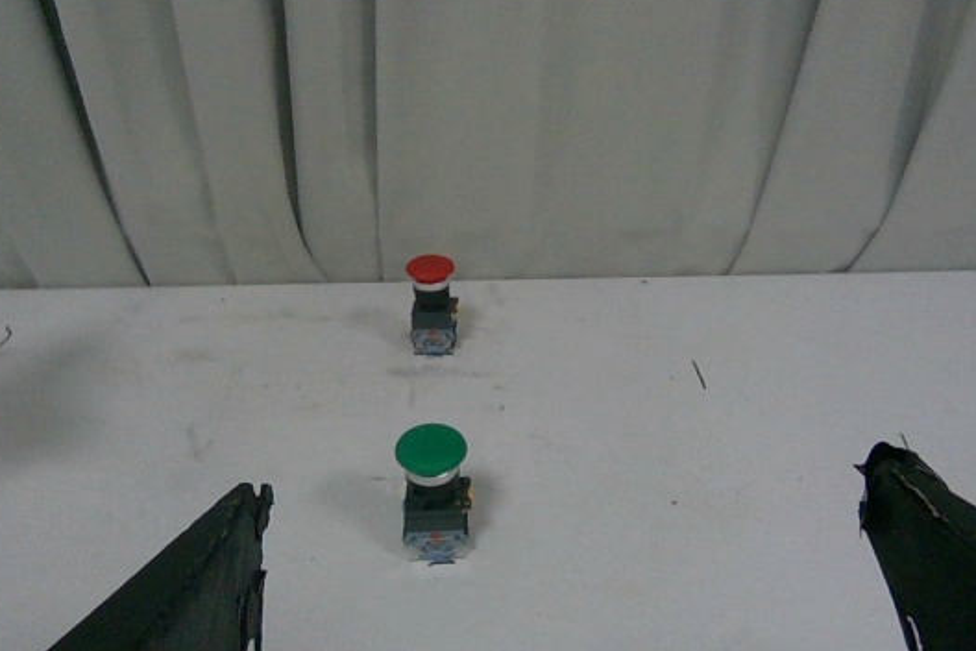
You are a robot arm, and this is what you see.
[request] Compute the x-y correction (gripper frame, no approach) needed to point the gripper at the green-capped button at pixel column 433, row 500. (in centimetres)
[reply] You'd move 3.2 centimetres to the left and 21.3 centimetres down.
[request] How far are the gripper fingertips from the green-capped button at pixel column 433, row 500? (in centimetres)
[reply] Distance is 30.9 centimetres.
